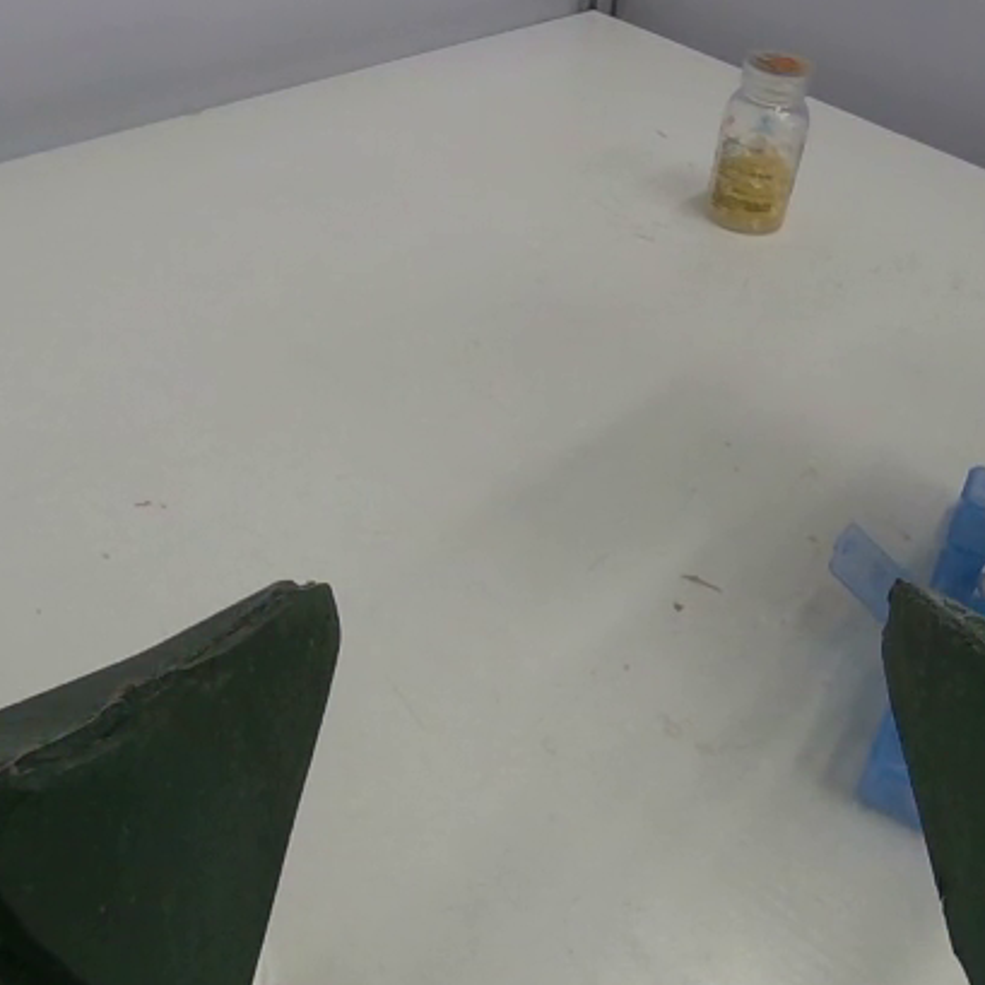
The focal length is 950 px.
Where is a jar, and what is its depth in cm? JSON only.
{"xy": [764, 126], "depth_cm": 53.8}
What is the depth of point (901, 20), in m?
0.723
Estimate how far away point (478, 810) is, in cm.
29.1
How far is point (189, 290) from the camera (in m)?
0.469
